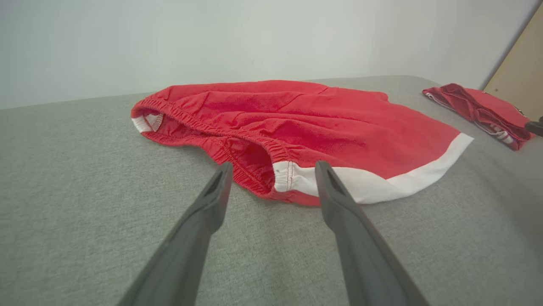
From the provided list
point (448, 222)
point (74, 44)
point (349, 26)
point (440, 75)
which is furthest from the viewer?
point (440, 75)

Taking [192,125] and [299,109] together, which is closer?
[192,125]

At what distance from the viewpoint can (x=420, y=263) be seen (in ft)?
0.55

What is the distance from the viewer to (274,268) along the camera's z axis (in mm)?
150

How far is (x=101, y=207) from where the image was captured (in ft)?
0.54

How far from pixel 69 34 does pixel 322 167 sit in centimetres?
56.0

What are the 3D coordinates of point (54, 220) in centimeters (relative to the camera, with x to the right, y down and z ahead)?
(-17.2, 4.6, 15.2)

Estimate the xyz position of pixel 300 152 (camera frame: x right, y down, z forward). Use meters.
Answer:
(0.025, -0.008, 0.177)

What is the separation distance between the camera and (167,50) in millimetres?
454

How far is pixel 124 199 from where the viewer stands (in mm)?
172

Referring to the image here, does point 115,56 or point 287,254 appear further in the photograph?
point 115,56

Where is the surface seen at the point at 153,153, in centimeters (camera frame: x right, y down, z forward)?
(-12.6, -1.0, 21.5)

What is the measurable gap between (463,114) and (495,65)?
111.0cm

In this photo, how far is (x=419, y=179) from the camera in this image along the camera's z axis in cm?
22.4

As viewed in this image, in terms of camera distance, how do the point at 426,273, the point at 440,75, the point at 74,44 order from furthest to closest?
1. the point at 440,75
2. the point at 74,44
3. the point at 426,273

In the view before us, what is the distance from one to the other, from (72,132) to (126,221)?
6.43 inches

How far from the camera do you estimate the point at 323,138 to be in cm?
21.4

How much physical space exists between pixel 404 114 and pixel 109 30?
1.853 feet

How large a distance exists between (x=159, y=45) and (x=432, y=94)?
58.9 centimetres

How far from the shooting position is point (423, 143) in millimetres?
255

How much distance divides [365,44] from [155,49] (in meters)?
0.60

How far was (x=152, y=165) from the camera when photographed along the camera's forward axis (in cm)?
20.1
